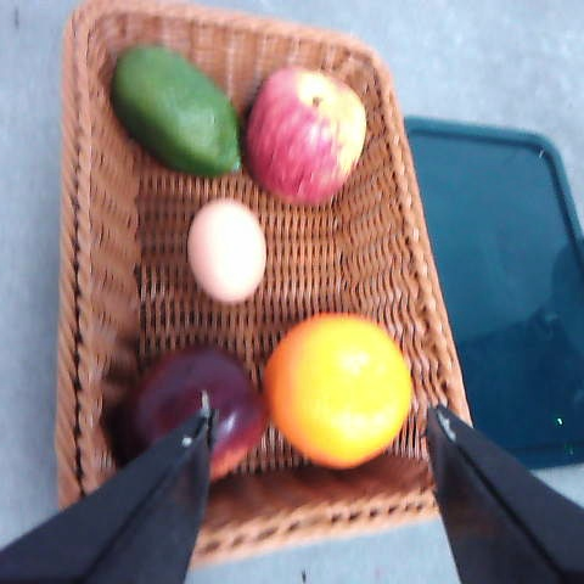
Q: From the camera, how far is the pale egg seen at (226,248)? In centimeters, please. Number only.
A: 29.8
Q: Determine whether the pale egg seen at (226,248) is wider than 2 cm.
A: yes
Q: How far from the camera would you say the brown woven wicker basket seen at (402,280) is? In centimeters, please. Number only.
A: 32.9
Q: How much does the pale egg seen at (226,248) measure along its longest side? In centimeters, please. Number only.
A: 6.0
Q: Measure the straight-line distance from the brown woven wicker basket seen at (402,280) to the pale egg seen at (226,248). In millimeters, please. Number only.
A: 105
